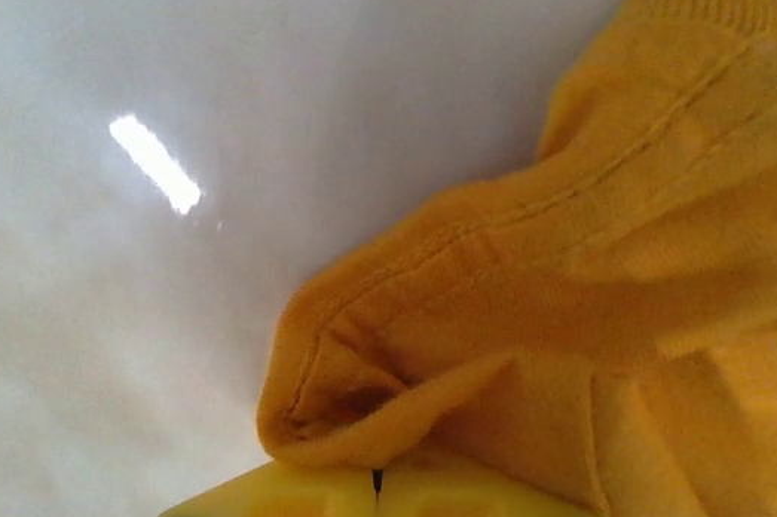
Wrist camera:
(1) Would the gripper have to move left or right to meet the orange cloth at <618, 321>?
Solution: right
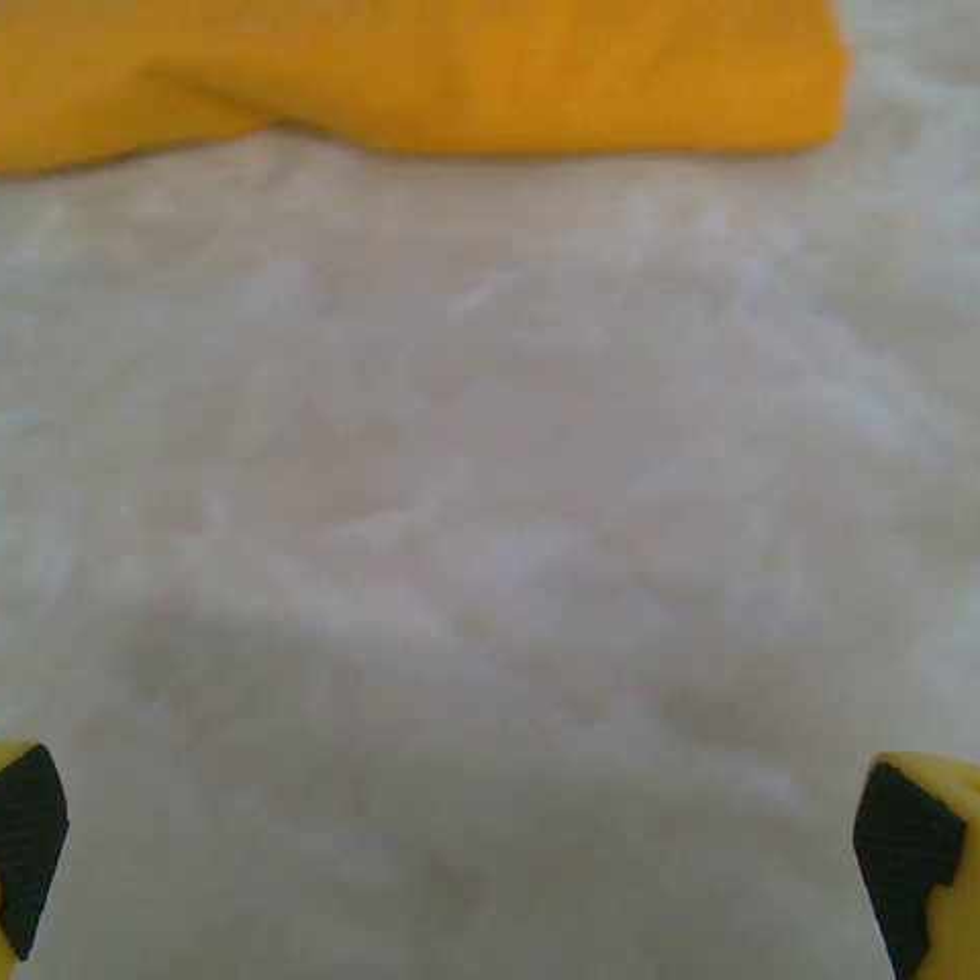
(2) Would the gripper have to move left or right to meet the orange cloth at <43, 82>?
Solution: left
